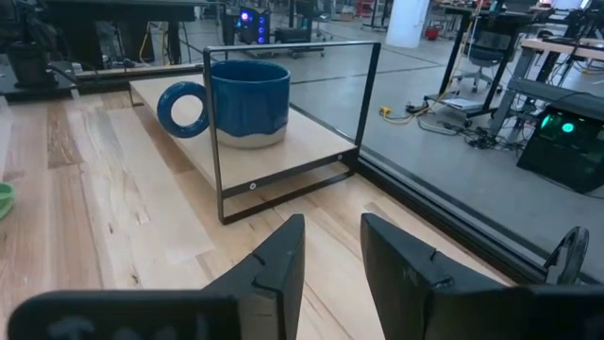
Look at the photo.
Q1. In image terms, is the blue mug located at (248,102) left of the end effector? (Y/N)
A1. Y

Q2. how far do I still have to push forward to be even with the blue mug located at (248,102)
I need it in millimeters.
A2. 265 mm

